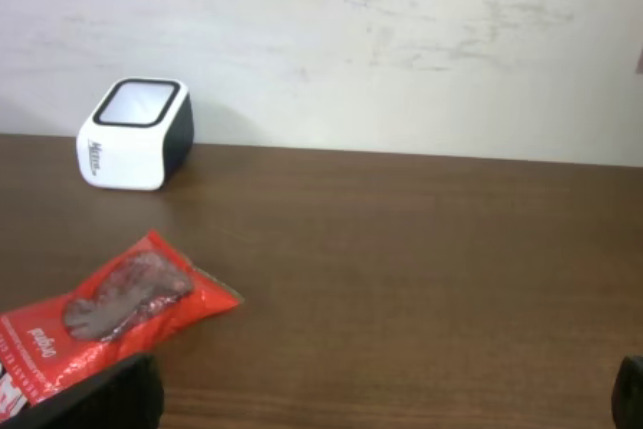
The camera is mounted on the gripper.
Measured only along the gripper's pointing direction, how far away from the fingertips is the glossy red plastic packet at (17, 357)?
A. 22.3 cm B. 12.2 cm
B.
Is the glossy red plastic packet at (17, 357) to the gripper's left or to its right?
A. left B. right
A.
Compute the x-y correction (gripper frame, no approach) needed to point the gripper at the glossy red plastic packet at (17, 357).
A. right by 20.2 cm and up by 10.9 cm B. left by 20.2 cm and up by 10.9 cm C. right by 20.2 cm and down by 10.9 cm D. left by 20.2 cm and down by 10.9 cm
D.
